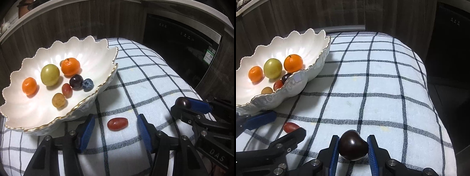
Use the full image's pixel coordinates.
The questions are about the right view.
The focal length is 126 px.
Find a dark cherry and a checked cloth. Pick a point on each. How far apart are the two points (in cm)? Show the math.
Dark cherry: pixel (352, 145), depth ≈ 10.3 cm
Checked cloth: pixel (372, 86), depth ≈ 21.0 cm
Offset across the image ≈ 7.2 cm
Depth offset = 21.0 - 10.3 = 10.7 cm
Distance = sqrt(offset across the image^2 + depth offset^2) = sqrt(7.2^2 + 10.7^2) = 12.9 cm
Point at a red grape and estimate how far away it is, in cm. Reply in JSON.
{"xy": [291, 127], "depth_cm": 15.8}
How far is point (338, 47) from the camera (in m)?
0.33
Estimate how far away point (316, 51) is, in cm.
27.5
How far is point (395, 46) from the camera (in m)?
0.29
